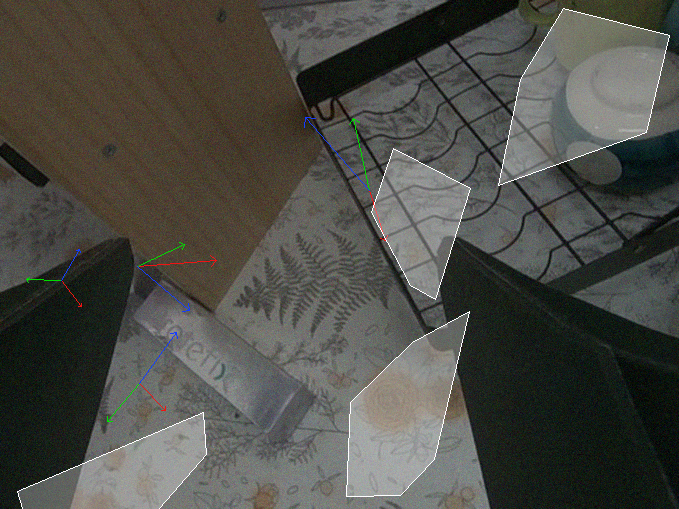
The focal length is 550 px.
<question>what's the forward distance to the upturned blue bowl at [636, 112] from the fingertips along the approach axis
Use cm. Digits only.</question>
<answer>20.2</answer>
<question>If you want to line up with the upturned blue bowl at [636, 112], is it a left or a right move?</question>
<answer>right</answer>
